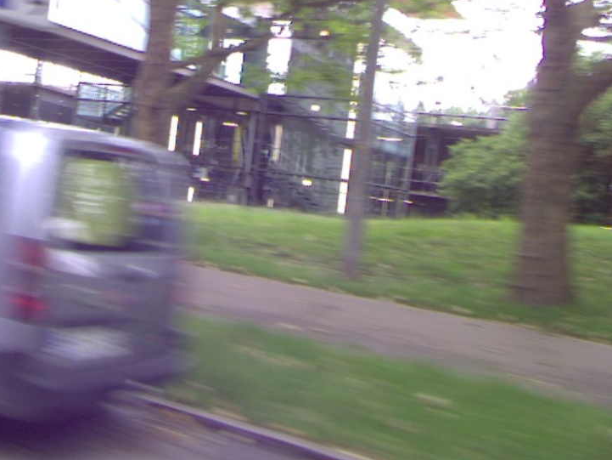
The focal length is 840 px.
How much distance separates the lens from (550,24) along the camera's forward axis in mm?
12621

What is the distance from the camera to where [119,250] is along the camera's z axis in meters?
4.53

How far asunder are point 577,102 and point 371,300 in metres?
4.00

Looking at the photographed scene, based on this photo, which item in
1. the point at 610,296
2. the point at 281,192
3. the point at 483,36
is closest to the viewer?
the point at 610,296

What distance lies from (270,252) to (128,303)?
11.6m

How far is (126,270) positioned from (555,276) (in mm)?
9438

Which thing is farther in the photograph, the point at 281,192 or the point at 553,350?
the point at 281,192

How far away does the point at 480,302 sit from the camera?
12784mm

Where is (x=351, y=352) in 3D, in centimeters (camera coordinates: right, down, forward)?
(39, 110, 809)

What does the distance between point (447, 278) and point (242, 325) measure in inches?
294

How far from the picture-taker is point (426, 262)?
1600 centimetres

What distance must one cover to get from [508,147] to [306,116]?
7949 millimetres

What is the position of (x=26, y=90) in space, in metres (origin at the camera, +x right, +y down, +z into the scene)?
(-15.65, -7.47, 44.98)

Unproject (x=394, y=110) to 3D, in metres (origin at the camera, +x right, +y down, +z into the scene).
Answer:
(3.46, -4.66, 34.68)

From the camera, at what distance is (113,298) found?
181 inches

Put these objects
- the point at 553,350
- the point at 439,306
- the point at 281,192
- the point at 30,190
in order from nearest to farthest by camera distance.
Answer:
the point at 30,190, the point at 553,350, the point at 439,306, the point at 281,192

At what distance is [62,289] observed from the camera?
425 cm

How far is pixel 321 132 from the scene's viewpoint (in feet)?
109

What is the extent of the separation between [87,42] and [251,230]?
850 centimetres

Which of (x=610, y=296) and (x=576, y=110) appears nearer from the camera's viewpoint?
(x=576, y=110)

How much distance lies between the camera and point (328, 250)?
16788 mm

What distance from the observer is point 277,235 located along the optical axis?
18.1m

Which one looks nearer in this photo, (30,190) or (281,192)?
(30,190)
